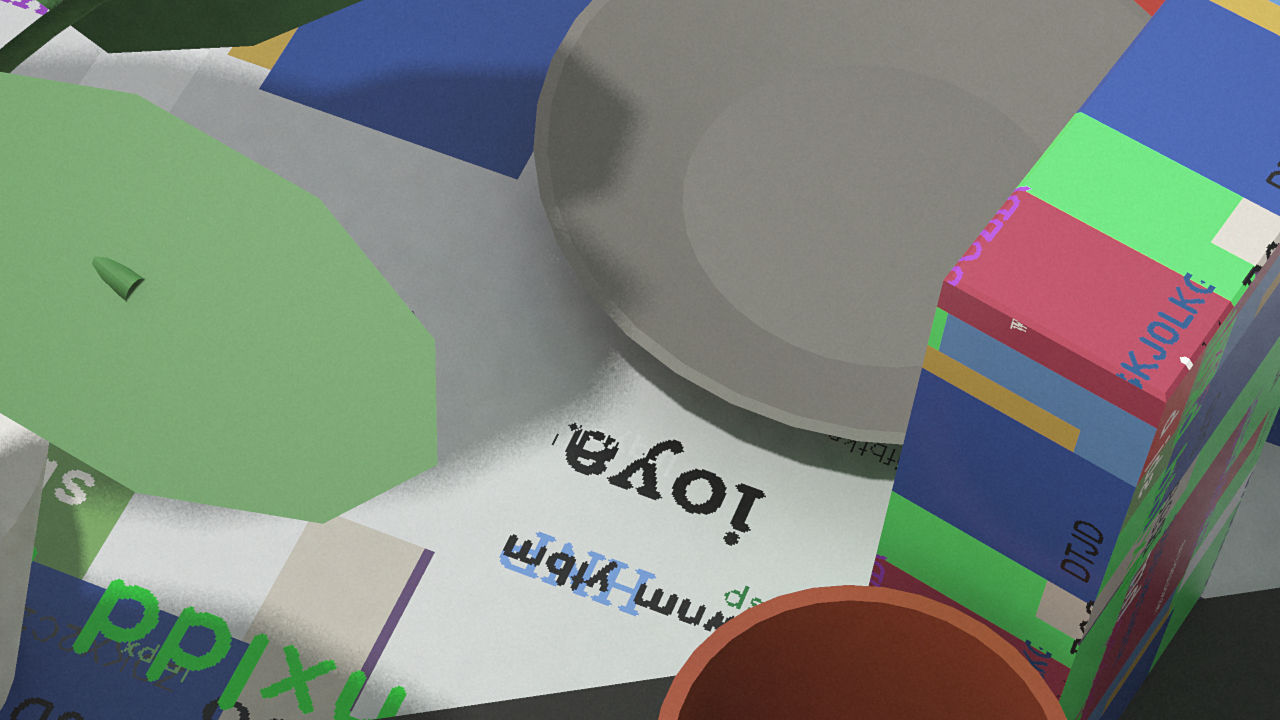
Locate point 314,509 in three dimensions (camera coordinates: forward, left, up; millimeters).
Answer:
(409, 44, -20)

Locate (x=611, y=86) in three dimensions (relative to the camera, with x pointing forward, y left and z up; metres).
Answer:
(0.688, 0.006, 0.062)

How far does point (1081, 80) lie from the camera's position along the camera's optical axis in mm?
705

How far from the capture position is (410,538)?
63.2 cm

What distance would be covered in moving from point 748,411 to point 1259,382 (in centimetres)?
15.0

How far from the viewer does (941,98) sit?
71.0 centimetres

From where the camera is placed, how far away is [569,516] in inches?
25.12

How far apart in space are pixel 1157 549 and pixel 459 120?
234 millimetres

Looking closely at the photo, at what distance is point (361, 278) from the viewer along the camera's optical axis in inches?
16.34

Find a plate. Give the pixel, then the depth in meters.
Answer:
(802,177), 0.693 meters

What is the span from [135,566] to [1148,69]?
24.7cm

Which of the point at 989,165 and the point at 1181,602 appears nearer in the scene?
the point at 1181,602

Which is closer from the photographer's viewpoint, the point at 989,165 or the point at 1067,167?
the point at 1067,167

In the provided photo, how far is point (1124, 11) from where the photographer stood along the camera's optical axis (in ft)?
2.31

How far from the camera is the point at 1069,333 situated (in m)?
0.45

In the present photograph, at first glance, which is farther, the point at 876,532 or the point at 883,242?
the point at 883,242

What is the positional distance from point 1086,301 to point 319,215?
0.12 m

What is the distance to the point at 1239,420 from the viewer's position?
0.54 metres
